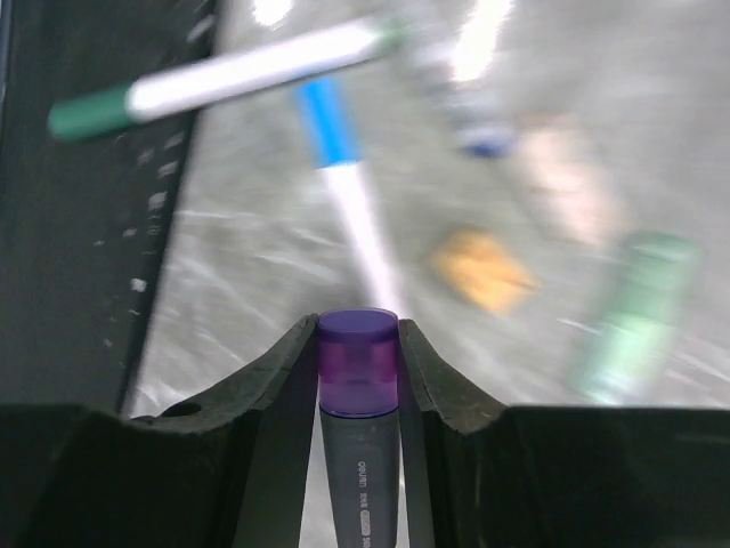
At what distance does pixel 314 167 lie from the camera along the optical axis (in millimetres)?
176

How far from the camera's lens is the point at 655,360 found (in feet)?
0.719

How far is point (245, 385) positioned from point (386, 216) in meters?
0.111

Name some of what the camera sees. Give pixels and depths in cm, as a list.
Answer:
- purple-capped marker (359, 365): 13.1 cm
- small tan block (485, 268): 18.2 cm
- green-capped pen (218, 74): 15.3 cm
- blue-capped pen (343, 171): 17.7 cm

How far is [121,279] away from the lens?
18.7cm

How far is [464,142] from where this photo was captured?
6.89 inches

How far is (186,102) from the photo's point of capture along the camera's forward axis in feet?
0.514

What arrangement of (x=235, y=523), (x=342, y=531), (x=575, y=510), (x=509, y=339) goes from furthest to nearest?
(x=509, y=339) → (x=342, y=531) → (x=235, y=523) → (x=575, y=510)

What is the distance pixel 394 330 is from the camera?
0.441 ft

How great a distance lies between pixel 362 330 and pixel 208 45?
11.5 centimetres

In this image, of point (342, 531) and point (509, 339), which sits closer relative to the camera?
point (342, 531)

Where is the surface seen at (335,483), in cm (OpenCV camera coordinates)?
(-1.2, 6.9, 14.6)

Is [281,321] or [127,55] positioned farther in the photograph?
[281,321]

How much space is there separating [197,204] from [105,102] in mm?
46

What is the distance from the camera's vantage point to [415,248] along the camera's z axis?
7.50 inches

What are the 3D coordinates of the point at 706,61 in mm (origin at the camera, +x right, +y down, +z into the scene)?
(127, -80, 169)

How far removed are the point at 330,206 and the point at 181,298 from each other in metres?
0.076

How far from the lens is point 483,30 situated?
16.1 centimetres
